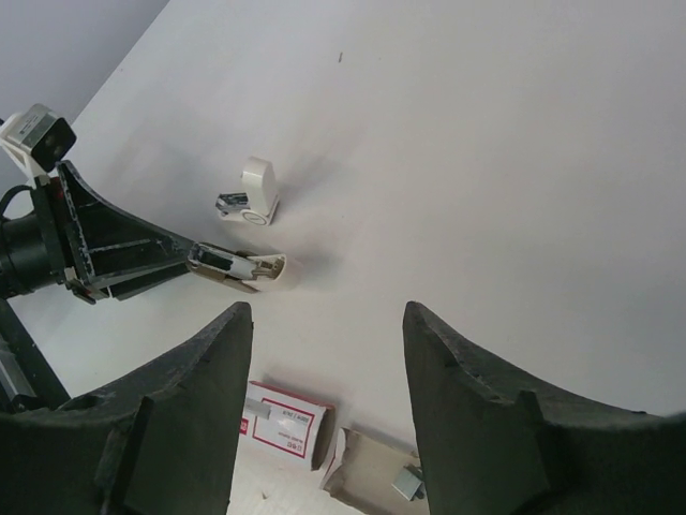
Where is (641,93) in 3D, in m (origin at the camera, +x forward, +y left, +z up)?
(0.293, -0.189, 0.103)

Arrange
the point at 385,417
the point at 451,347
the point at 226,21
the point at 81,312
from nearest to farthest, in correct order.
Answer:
1. the point at 451,347
2. the point at 385,417
3. the point at 81,312
4. the point at 226,21

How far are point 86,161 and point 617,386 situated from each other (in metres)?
0.61

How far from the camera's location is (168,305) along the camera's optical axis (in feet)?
1.31

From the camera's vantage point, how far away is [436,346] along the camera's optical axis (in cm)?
10.4

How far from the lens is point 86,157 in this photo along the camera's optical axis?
589mm

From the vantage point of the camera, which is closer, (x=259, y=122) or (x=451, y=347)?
(x=451, y=347)

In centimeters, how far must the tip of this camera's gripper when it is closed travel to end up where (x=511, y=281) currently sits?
16.7

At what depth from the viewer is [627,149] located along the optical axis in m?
0.28

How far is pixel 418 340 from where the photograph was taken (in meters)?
0.12

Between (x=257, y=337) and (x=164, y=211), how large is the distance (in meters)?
0.20

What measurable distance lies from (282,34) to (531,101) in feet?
0.99

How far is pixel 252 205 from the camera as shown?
14.29 inches

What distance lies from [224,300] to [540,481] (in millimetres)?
340

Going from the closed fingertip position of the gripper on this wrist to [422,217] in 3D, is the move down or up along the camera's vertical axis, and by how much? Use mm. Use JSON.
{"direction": "up", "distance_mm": 45}

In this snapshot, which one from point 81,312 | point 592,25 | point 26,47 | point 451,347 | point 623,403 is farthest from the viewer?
point 26,47

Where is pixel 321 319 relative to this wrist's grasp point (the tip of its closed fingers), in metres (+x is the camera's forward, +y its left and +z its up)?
(0.177, 0.011, -0.026)

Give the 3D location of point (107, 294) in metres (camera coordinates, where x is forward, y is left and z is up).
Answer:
(0.364, 0.189, -0.030)

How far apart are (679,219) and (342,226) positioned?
209mm

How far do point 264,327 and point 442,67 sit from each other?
0.25m

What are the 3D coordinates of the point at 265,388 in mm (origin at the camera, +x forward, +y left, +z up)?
(303, 52, -87)

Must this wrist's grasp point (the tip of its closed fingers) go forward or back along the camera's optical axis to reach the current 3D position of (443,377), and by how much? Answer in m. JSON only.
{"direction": "back", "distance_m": 0.053}

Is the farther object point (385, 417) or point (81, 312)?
point (81, 312)

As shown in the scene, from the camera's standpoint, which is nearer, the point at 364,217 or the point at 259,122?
the point at 364,217

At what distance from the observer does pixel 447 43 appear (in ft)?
1.27

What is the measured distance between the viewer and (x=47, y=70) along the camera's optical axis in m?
0.65

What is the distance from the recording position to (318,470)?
279 mm
